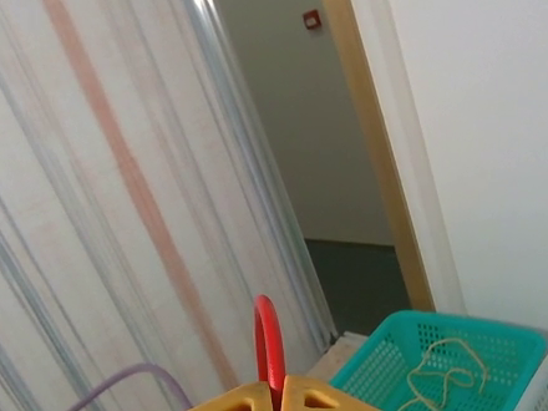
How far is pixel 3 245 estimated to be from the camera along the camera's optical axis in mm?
675

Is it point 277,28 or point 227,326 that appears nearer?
point 227,326

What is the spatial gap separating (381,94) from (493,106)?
181 mm

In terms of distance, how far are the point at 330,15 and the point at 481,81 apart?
0.262 meters

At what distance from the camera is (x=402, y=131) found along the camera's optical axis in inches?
31.51

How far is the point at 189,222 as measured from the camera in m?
0.872

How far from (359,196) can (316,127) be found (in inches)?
19.07

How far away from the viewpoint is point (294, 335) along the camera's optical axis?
1.035 m

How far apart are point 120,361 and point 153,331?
72mm

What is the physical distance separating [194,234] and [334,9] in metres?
0.442

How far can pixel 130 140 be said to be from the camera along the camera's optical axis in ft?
2.620

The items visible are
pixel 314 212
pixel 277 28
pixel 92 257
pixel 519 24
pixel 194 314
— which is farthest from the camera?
pixel 314 212

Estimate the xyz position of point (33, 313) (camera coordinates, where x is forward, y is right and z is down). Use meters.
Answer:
(0.700, -0.348, 0.156)

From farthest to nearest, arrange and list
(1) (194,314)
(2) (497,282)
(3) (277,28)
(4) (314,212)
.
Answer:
(4) (314,212), (3) (277,28), (1) (194,314), (2) (497,282)

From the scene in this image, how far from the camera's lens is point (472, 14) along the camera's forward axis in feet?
2.118

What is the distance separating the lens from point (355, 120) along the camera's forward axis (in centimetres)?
270.9

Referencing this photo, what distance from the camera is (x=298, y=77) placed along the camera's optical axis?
2.869m

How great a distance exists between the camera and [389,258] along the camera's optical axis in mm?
2932

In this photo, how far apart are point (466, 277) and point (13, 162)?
0.744 meters

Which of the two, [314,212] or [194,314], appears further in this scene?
[314,212]

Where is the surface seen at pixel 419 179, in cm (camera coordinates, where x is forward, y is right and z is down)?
(82.5, 24.4, -4.2)

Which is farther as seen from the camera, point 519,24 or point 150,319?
point 150,319

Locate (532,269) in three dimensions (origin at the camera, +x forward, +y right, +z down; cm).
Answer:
(75.0, 40.0, 9.9)
